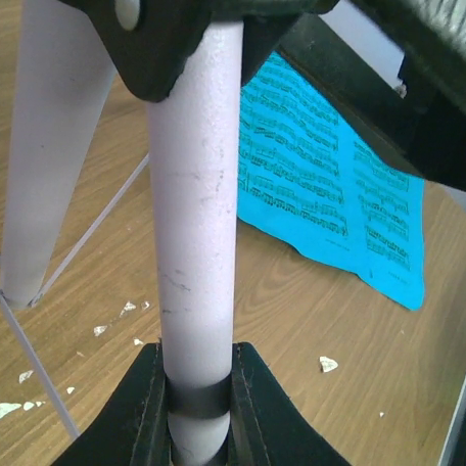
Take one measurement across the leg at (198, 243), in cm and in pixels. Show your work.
True size ~ 1.2 cm
Edge pixels: (156, 242), (234, 244)
Apparent size = sqrt((234 - 156)**2 + (244 - 242)**2) = 78 px
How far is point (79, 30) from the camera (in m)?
0.077
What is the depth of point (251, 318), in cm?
30.5
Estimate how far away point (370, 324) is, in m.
0.355
